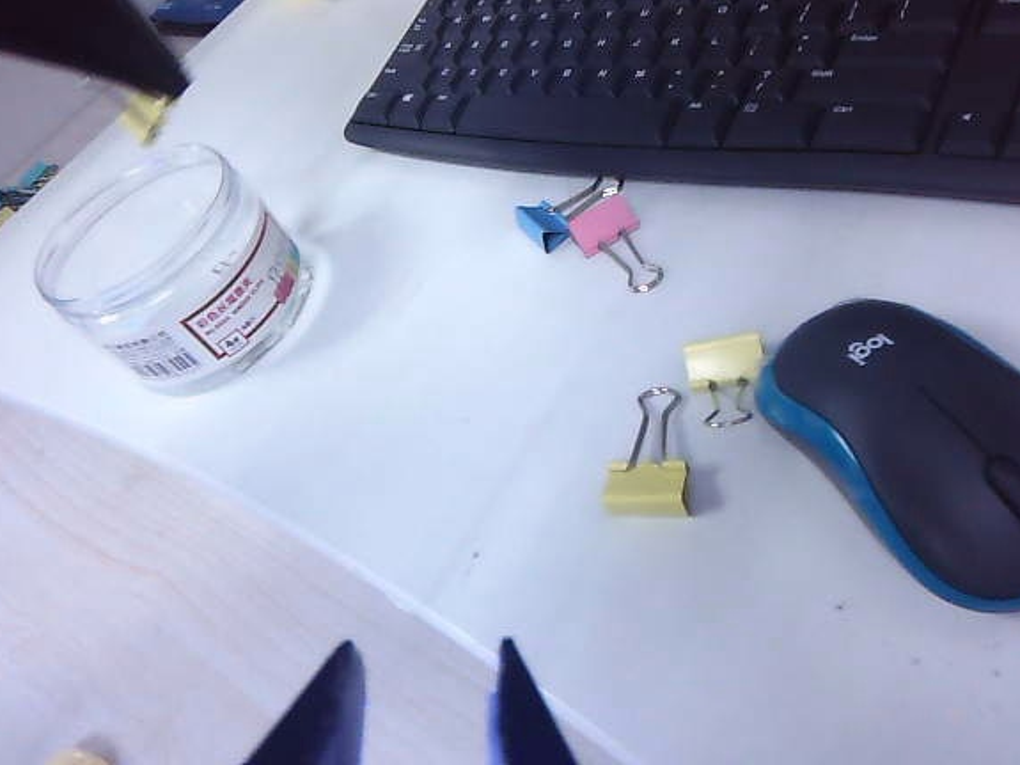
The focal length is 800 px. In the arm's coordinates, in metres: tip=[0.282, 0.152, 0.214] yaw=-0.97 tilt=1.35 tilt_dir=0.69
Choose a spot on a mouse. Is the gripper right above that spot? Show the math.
Mouse: pixel (942, 444)
Spot straight below the gripper: below the image
Gap right in the image ≈ 0.085 m
Gap up in the image ≈ 0.085 m
Image right, in the arm's axes = (cos(yaw), sin(yaw)) = (cos(-0.97), sin(-0.97)) = (0.565, -0.825)
Image up, in the arm's axes = (-sin(yaw), cos(yaw)) = (0.825, 0.565)
Move = gap right × image right + gap up × image up = 0.085 × (0.565, -0.825) + 0.085 × (0.825, 0.565) = (0.118, -0.022) m
Target = tip + move = (0.282, 0.152) + (0.118, -0.022) = (0.400, 0.130) m
Distance to move = √(0.118² + (-0.022)²) = 0.120 m
Lined up (within 0.02 m)? 0.120 ≥ 0.02, so no
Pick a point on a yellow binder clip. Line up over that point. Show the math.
Yellow binder clip: pixel (637, 488)
Spot straight below the gripper: below the image
Gap right in the image ≈ 0.004 m
Gap up in the image ≈ 0.103 m
Image right, in the arm's axes = (cos(yaw), sin(yaw)) = (cos(-0.97), sin(-0.97)) = (0.565, -0.825)
Image up, in the arm's axes = (-sin(yaw), cos(yaw)) = (0.825, 0.565)
Move = gap right × image right + gap up × image up = 0.004 × (0.565, -0.825) + 0.103 × (0.825, 0.565) = (0.087, 0.055) m
Target = tip + move = (0.282, 0.152) + (0.087, 0.055) = (0.369, 0.207) m
Distance to move = √(0.087² + 0.055²) = 0.103 m
Lined up before moving (within 0.02 m)? 0.103 ≥ 0.02, so no
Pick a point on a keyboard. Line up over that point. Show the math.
Keyboard: pixel (882, 54)
Spot straight below the gripper: below the image
Gap right in the image ≈ 0.119 m
Gap up in the image ≈ 0.255 m
Image right, in the arm's axes = (cos(yaw), sin(yaw)) = (cos(-0.97), sin(-0.97)) = (0.565, -0.825)
Image up, in the arm's axes = (-sin(yaw), cos(yaw)) = (0.825, 0.565)
Move = gap right × image right + gap up × image up = 0.119 × (0.565, -0.825) + 0.255 × (0.825, 0.565) = (0.278, 0.046) m
Target = tip + move = (0.282, 0.152) + (0.278, 0.046) = (0.560, 0.198) m
Distance to move = √(0.278² + 0.046²) = 0.282 m
Lined up before moving (within 0.02 m)? 0.282 ≥ 0.02, so no
